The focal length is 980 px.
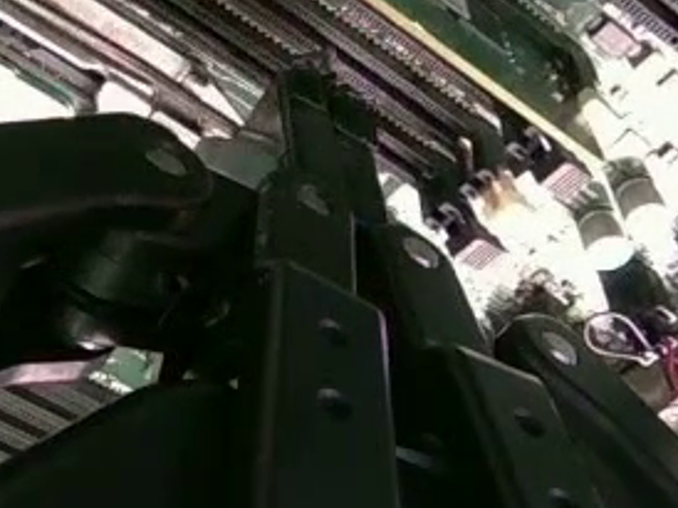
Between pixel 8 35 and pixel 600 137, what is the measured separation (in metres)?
0.10

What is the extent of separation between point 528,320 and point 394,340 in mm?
21

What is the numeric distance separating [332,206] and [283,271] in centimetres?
2.6

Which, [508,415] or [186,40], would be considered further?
[186,40]

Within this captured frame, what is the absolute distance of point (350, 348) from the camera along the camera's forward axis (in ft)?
0.30

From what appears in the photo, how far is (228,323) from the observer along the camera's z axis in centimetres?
10.1

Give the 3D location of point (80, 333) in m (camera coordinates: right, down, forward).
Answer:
(-0.029, 0.009, 0.106)

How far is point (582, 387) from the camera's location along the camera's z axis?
11.5cm

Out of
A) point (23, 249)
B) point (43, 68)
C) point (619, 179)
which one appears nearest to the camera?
point (23, 249)

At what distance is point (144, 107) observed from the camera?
0.559 ft

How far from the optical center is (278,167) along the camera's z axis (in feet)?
0.43

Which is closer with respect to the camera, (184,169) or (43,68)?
(184,169)

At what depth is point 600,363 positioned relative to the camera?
0.401ft

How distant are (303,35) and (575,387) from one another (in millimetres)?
75

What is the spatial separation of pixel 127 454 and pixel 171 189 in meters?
0.04

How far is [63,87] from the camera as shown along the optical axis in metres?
0.16

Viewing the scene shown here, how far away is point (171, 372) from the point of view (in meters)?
0.11

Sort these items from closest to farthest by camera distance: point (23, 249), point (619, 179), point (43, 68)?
point (23, 249)
point (43, 68)
point (619, 179)

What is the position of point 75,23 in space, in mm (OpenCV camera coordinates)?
(-45, -39, 161)

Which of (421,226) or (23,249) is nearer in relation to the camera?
(23,249)

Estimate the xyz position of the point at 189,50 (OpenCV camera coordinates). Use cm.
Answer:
(-2.6, -3.5, 16.6)

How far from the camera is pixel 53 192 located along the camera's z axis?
0.10 m

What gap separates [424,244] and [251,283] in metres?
0.04
